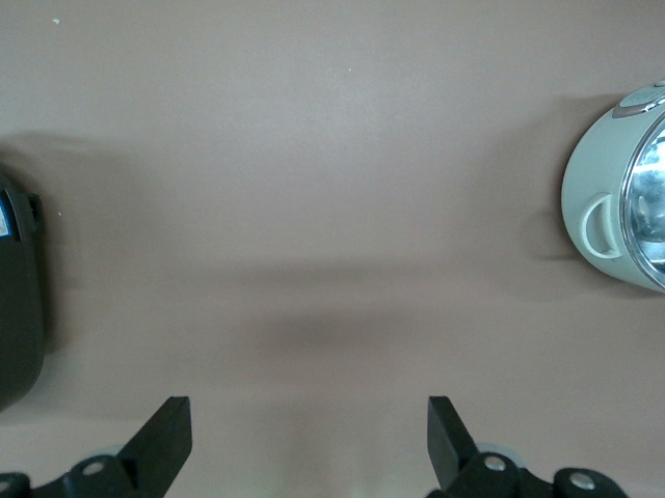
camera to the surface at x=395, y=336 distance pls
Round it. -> Close to 58 cm.
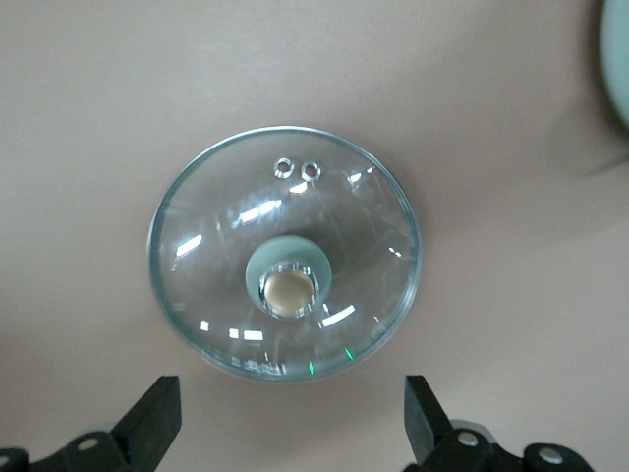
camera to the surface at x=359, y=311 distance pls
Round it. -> Close to 36 cm.
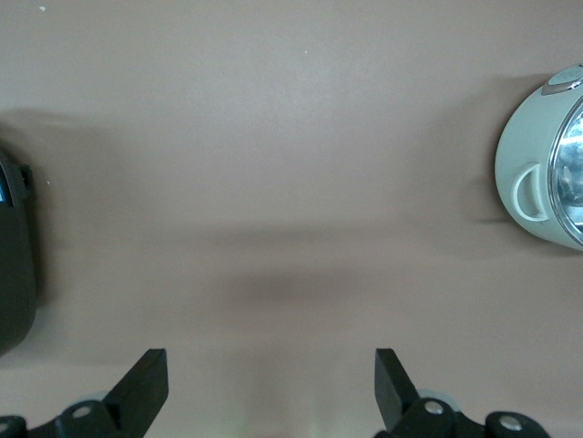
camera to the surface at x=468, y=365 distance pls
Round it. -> Close to 60 cm.
